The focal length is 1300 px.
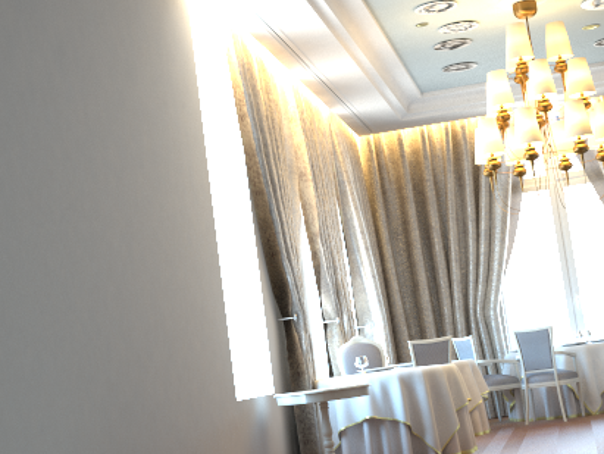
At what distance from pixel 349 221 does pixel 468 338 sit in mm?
2104

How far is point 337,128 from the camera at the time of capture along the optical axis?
1670 centimetres

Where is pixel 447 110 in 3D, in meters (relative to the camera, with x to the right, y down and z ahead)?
(1.92, -1.54, 17.41)

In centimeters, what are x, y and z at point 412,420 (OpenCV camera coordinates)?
(99, 175, 1192)

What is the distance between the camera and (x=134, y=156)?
28.6ft

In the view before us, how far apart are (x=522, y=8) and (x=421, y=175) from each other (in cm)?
547

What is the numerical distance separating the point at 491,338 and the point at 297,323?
5888 millimetres

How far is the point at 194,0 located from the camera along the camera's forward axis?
36.2ft

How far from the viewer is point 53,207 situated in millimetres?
7145

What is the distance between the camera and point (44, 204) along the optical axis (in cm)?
702

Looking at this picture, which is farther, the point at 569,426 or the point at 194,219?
the point at 569,426

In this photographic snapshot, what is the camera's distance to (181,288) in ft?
30.7

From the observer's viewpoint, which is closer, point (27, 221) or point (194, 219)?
point (27, 221)

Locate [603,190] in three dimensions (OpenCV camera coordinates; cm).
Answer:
(402, -50, 1773)

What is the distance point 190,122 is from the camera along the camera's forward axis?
33.8 ft

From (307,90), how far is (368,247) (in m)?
2.44

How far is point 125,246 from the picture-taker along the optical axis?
27.1 feet

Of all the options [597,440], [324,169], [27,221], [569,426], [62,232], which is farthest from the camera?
[324,169]

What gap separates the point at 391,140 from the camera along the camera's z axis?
18370mm

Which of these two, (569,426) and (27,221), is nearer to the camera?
(27,221)

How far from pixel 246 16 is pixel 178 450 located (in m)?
4.30

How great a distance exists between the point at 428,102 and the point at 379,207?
67.1 inches

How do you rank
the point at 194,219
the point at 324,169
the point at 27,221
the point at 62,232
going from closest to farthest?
the point at 27,221, the point at 62,232, the point at 194,219, the point at 324,169
